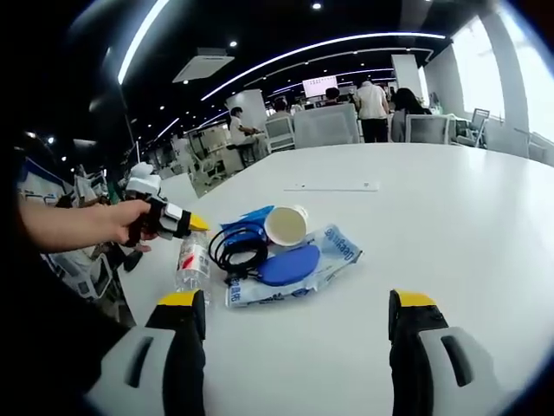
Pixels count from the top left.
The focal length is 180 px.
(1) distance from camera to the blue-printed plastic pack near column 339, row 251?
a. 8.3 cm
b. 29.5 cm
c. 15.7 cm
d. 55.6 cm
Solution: b
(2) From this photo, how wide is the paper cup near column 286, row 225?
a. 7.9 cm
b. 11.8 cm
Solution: a
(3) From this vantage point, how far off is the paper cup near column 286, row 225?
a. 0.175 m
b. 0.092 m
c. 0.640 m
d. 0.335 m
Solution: d
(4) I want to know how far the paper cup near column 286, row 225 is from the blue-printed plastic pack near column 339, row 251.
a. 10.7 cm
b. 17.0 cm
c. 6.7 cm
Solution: a
